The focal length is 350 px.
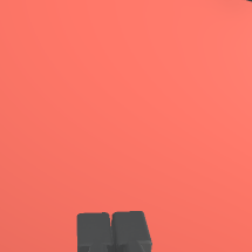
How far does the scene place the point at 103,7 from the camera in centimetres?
13.4

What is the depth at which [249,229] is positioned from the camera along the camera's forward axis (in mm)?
203

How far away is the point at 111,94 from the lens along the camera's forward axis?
0.494ft

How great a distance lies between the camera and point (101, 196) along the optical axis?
0.570ft

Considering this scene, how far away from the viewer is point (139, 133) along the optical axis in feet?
0.529
